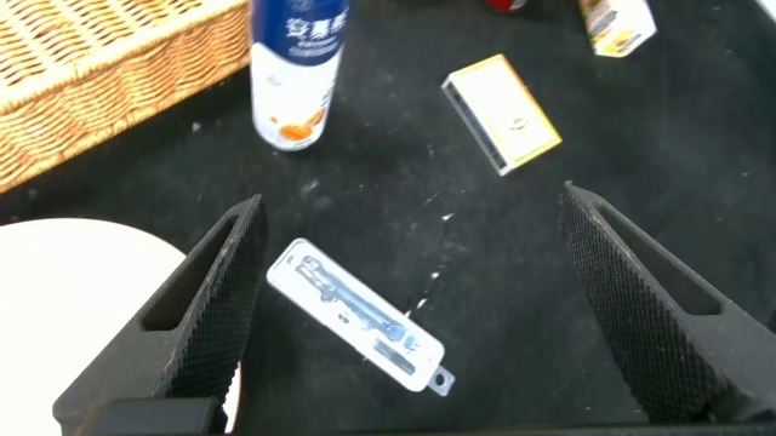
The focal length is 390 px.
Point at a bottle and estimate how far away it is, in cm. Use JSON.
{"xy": [297, 26], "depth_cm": 17.4}
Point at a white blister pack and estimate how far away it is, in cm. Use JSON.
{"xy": [308, 277], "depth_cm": 25.4}
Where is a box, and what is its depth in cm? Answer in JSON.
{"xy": [618, 18], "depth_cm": 38.3}
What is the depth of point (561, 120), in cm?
37.2
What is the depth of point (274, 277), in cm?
24.8
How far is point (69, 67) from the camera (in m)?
0.198
